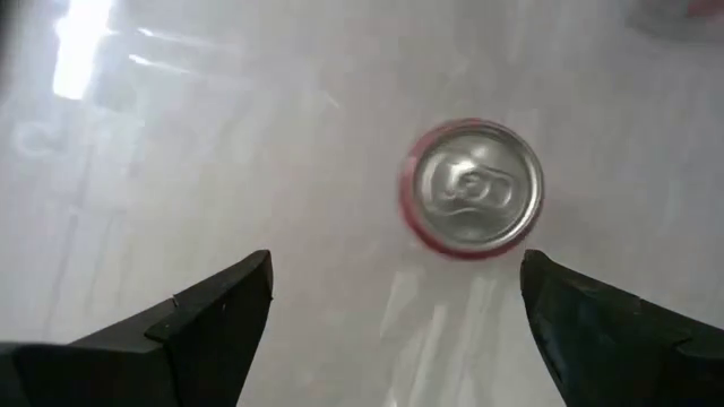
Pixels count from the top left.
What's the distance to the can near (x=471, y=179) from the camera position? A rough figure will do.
27 centimetres.
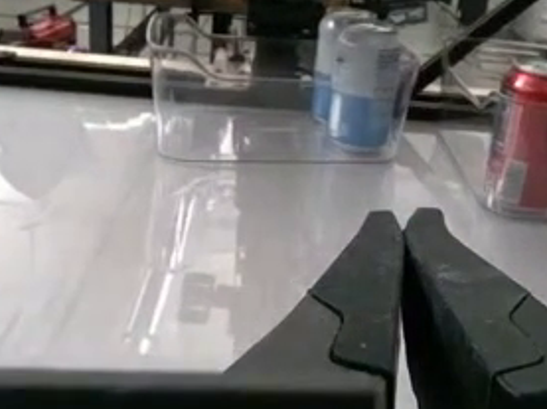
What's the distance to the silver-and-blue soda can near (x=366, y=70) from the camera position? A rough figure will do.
62 centimetres.
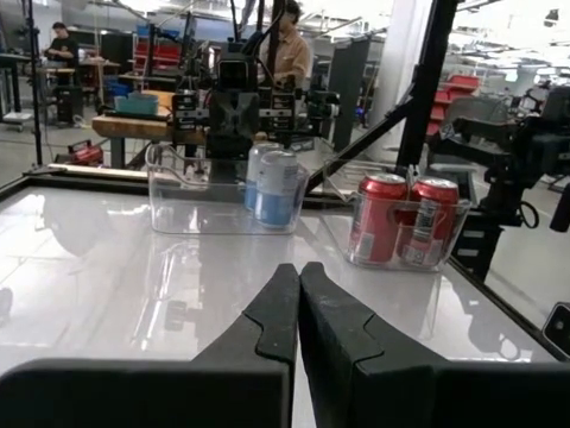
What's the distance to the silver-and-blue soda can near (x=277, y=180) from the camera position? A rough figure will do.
62 centimetres.
